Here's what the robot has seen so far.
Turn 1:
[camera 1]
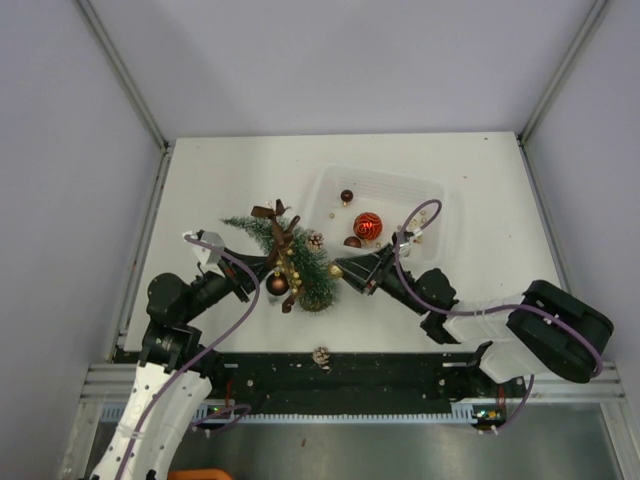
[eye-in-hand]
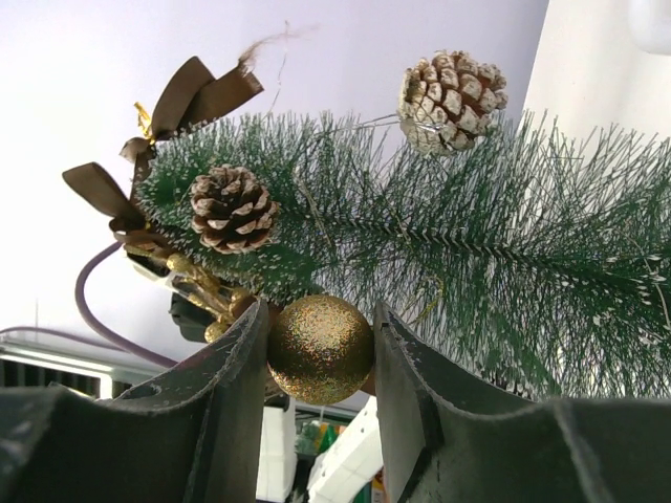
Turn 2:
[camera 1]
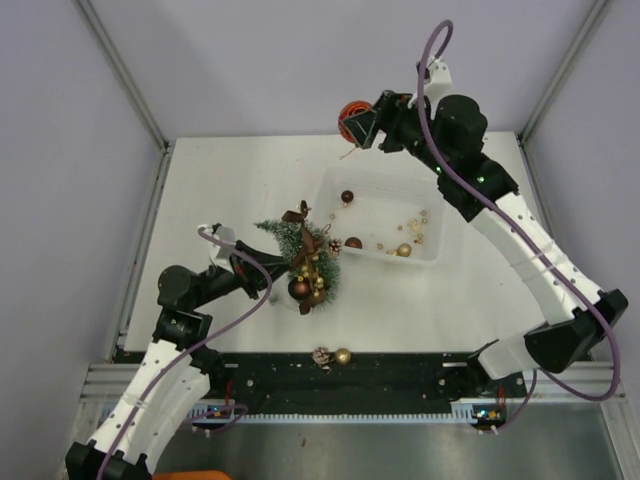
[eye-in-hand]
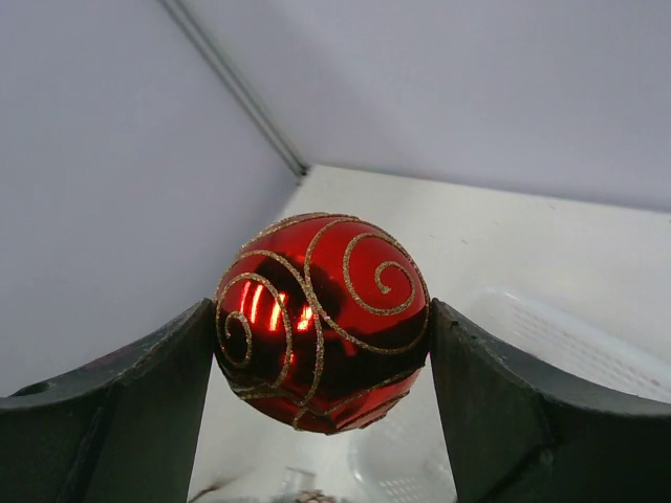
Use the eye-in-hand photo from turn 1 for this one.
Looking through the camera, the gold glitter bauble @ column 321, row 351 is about 4.8 inches away.
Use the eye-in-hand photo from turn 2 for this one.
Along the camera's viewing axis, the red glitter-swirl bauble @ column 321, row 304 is 4.5 inches out.
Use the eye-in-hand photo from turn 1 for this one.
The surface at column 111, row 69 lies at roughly 27.6 inches from the camera.
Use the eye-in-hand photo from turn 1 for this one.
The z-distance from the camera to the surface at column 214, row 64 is 27.1 inches.
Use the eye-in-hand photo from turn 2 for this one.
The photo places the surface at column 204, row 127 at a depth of 30.7 inches.
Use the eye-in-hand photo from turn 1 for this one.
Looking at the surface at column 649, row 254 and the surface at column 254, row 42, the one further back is the surface at column 254, row 42.
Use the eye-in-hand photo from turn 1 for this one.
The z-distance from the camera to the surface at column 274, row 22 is 26.2 inches.
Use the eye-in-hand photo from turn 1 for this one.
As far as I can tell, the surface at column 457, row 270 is 7.9 inches from the camera.
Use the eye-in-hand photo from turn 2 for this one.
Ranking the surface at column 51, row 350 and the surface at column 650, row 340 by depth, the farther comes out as the surface at column 51, row 350.
